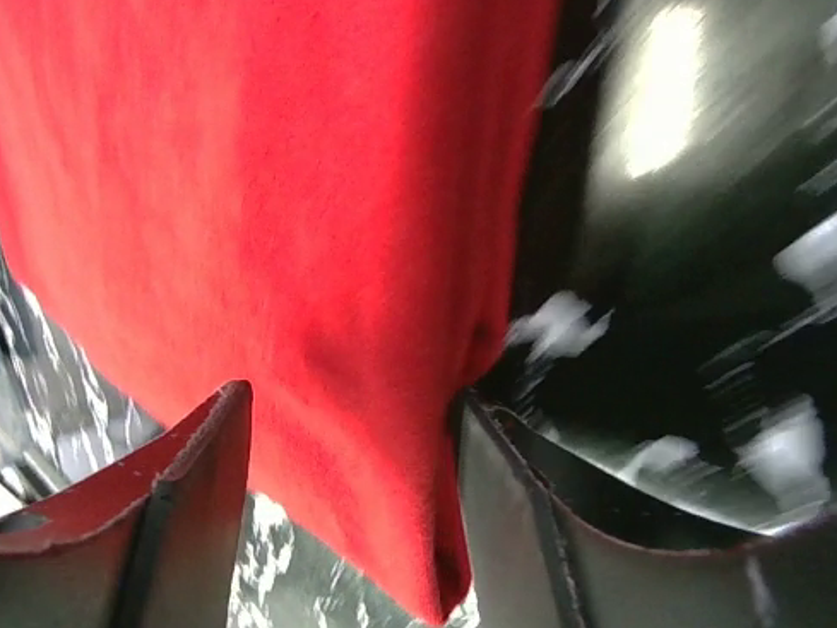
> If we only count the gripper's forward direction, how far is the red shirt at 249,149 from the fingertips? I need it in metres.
about 0.042 metres
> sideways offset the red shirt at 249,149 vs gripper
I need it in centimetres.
2.2 centimetres to the left
